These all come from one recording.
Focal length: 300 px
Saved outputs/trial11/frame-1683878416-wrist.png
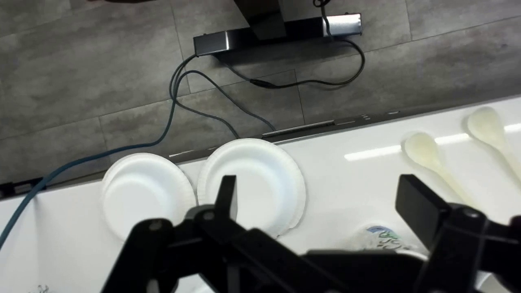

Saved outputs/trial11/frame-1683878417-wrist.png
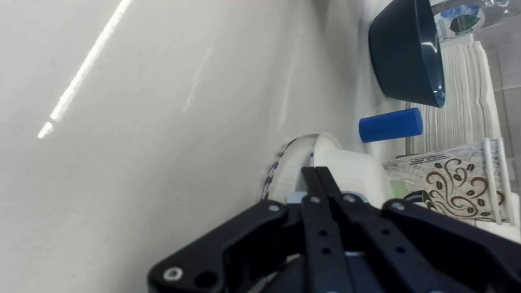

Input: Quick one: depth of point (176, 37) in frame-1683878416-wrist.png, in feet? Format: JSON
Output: {"answer_ft": 4.0}
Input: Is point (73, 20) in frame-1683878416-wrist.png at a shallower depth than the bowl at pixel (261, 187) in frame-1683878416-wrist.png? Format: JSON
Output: {"answer": false}
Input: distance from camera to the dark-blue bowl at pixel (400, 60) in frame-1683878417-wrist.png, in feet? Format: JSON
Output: {"answer_ft": 1.3}
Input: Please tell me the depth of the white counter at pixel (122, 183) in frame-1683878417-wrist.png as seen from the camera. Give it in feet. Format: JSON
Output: {"answer_ft": 0.4}
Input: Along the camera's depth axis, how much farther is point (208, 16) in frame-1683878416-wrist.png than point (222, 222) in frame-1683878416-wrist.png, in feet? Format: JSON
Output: {"answer_ft": 3.6}
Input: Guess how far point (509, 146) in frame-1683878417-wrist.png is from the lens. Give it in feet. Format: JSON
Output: {"answer_ft": 1.8}
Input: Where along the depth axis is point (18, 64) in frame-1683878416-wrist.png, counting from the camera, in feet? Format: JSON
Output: {"answer_ft": 4.5}
